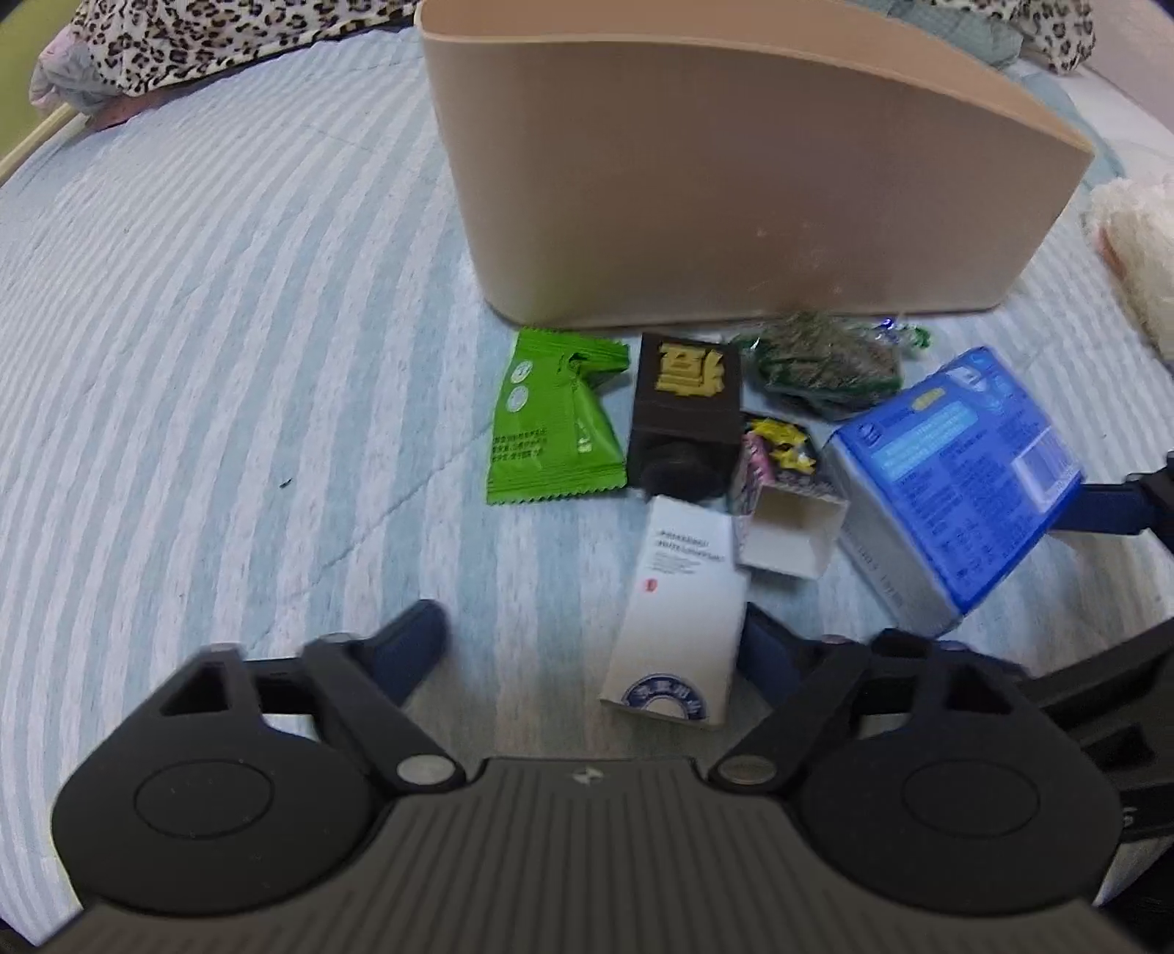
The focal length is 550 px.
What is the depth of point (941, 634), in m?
0.129
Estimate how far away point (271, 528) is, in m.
0.159
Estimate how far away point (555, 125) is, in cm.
12.3
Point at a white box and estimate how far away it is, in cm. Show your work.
Location: (679, 617)
Endpoints: (628, 599), (742, 627)
Apparent size = sqrt((742 - 628)**2 + (627 - 599)**2) = 117 px
Real size ~ 3.0 cm
Depth = focal length * real size / apparent size = 550 * 3.0 / 117 = 14.1 cm
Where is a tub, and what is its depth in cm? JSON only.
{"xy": [734, 199], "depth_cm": 15.0}
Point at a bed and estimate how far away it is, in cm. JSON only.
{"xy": [221, 368], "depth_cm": 19.2}
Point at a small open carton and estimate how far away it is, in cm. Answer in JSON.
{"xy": [789, 529], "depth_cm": 12.6}
